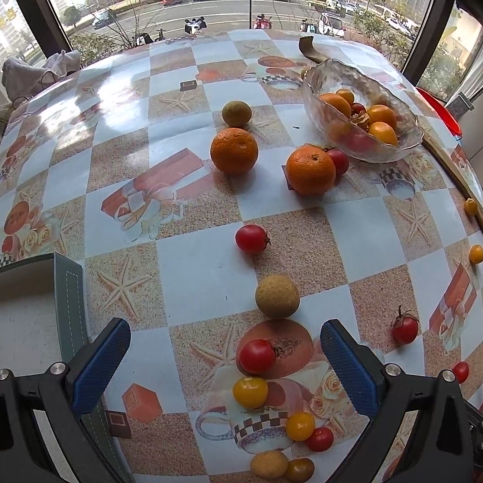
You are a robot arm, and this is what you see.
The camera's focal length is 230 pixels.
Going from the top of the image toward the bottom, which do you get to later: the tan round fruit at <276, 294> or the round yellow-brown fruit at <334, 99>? the tan round fruit
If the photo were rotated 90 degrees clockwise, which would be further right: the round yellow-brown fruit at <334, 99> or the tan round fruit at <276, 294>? the round yellow-brown fruit
